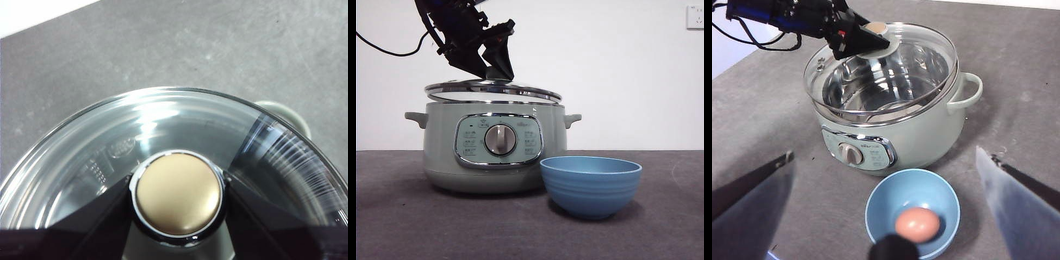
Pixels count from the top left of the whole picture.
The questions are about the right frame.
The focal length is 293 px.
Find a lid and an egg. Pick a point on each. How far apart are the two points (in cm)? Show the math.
Lid: at (916, 59), depth: about 52.3 cm
Egg: at (917, 223), depth: about 37.3 cm
Difference in the image plane: about 23.2 cm
Depth difference = 52.3 - 37.3 = 15.0 cm
Total distance = sqrt(difference in the image plane^2 + depth difference^2) = sqrt(23.2^2 + 15.0^2) = 27.6 cm
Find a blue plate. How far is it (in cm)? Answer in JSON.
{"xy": [891, 198], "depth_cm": 41.7}
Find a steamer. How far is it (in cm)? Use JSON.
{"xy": [929, 136], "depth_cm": 41.2}
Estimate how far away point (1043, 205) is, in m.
0.09
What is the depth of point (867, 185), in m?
0.47
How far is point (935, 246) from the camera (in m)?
0.36
